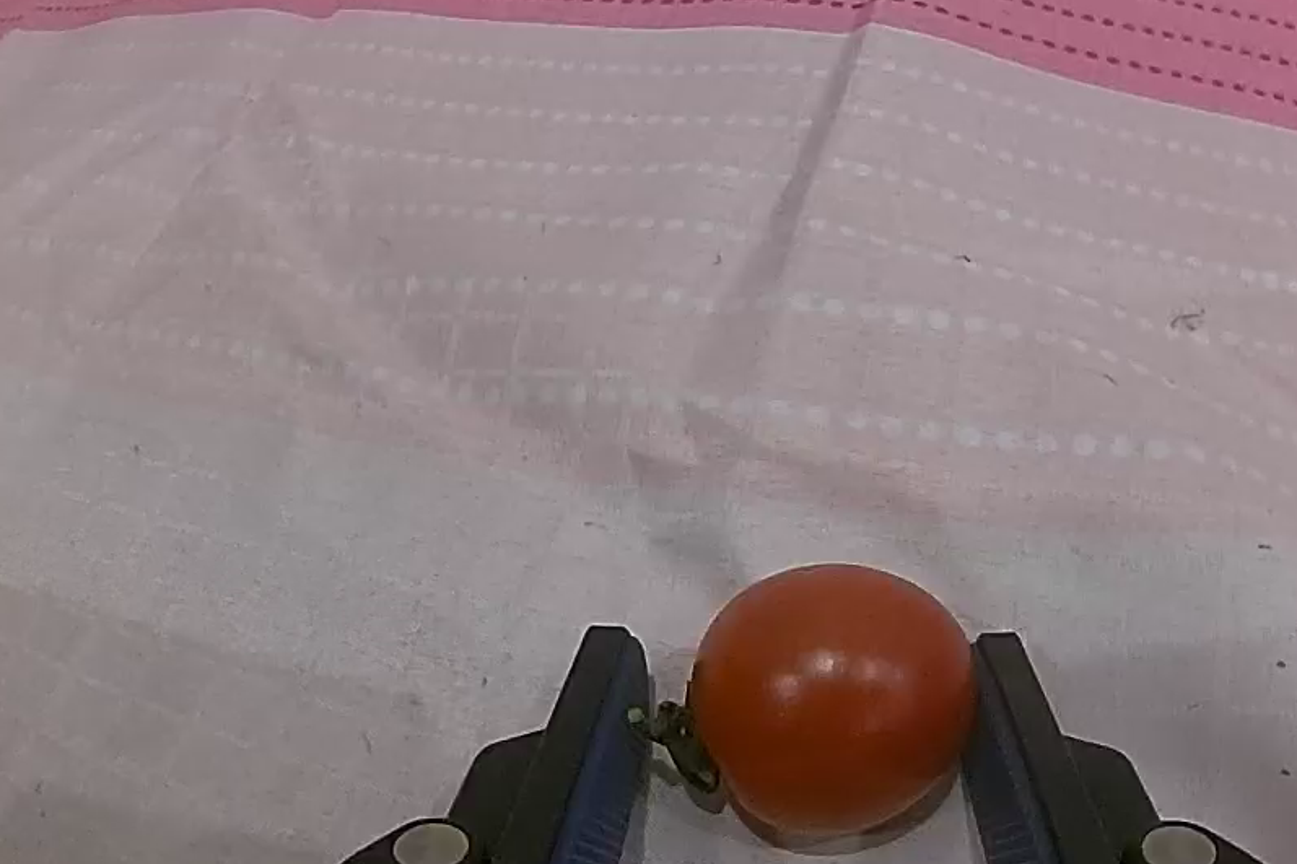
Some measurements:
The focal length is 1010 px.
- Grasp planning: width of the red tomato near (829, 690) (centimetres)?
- about 2.9 cm
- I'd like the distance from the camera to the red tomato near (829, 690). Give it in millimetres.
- about 97 mm
